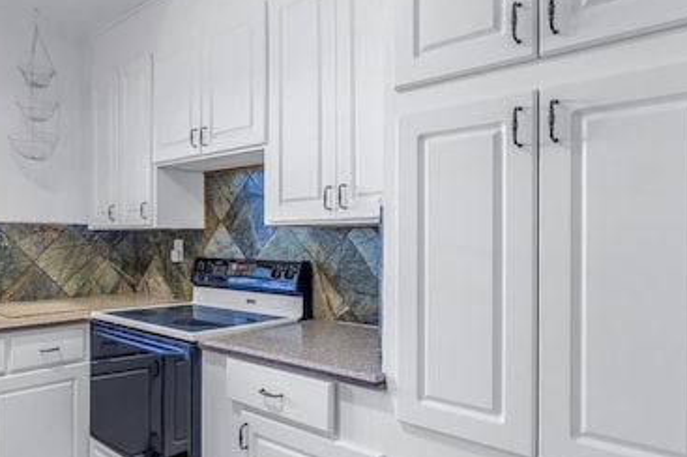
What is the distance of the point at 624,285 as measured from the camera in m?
1.14

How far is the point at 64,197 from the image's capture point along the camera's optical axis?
3033 millimetres

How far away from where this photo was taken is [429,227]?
138cm

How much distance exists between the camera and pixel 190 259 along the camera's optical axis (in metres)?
3.00

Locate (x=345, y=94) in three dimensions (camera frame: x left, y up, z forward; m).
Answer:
(0.01, 0.45, 1.97)

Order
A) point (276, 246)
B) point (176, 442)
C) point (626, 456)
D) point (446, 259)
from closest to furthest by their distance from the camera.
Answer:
1. point (626, 456)
2. point (446, 259)
3. point (176, 442)
4. point (276, 246)

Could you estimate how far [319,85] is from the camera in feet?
6.69

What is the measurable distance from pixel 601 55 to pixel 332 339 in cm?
113

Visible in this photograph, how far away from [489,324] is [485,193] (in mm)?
290

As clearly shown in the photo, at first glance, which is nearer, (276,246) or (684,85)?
(684,85)

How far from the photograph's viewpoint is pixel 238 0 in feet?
7.68

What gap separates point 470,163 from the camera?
52.4 inches

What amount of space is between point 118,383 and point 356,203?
1.26 meters

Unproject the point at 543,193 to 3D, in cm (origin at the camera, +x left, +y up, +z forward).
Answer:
(-40, 6, 123)

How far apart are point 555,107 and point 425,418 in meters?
0.74

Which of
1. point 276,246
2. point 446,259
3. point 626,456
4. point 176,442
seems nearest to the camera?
point 626,456

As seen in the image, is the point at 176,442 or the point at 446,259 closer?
the point at 446,259

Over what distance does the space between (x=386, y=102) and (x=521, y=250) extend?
51 centimetres

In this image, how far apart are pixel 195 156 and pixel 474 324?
159cm

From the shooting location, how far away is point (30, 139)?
286cm

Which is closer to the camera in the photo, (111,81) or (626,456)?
(626,456)

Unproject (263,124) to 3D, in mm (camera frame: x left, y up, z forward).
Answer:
(328, 404, 2202)

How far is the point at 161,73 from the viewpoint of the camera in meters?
2.64
